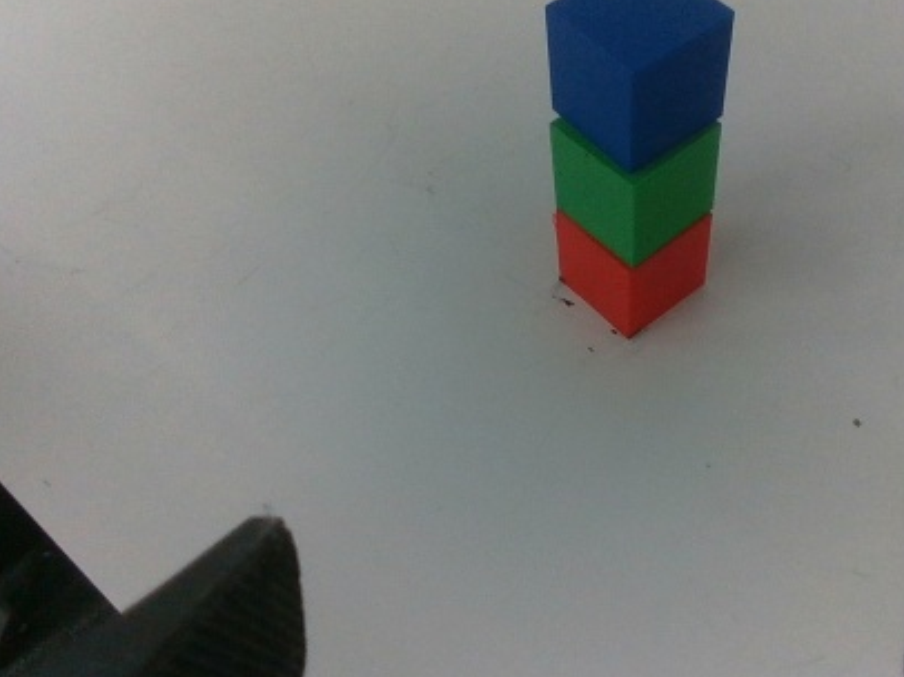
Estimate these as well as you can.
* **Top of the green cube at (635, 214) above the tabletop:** 9.9 cm
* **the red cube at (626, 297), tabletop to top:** 4.0 cm
